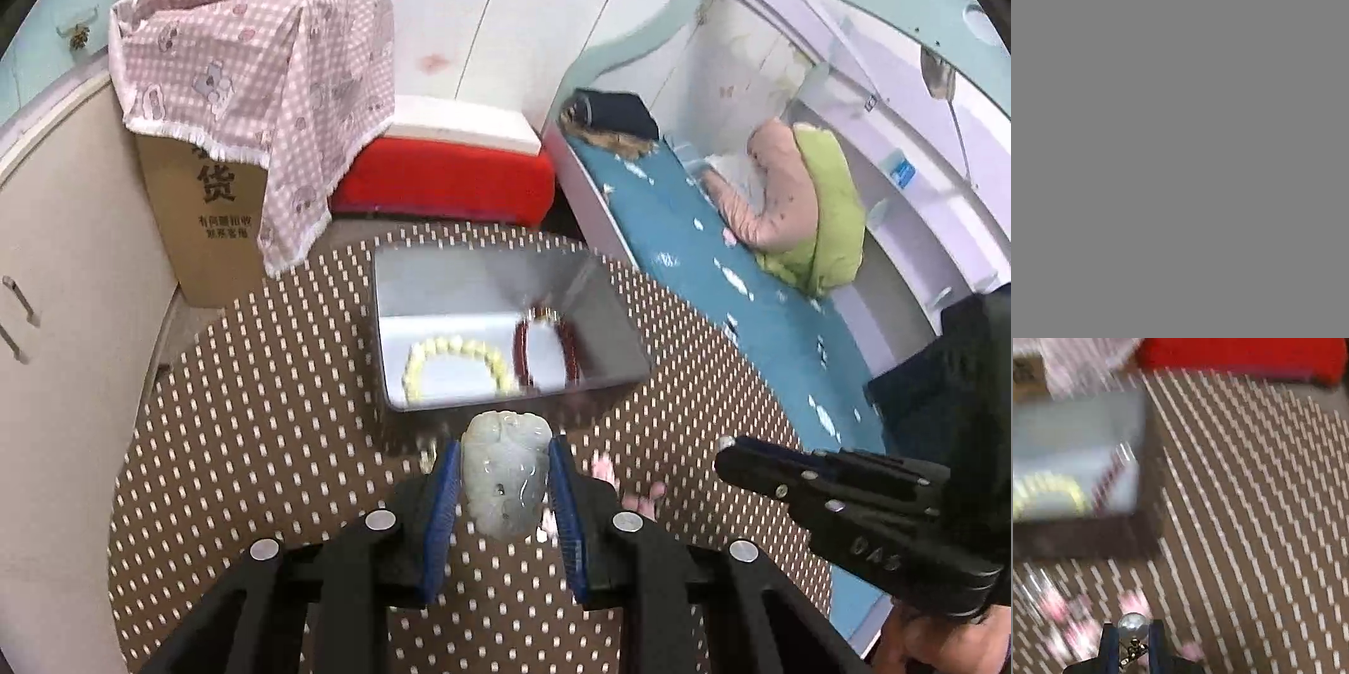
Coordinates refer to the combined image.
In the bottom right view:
Determine whether the small pearl earring at pixel (1134, 629) or the surface at (1144, 522) is closer to the camera. -> the small pearl earring at pixel (1134, 629)
Find out if the surface at (1276, 409) is farther than 0.2 metres from the camera
Write 1 for yes and 0 for no. -> 1
Calculate the distance from the small pearl earring at pixel (1134, 629) to the surface at (1144, 522). Report lengths in meters. Round it. -> 0.07 metres
Given the surface at (1251, 464) and the surface at (1195, 623), return the one closer to the camera. -> the surface at (1195, 623)
For this image, determine the depth of the surface at (1308, 388). Report lengths in meters. Round it. -> 1.32 metres
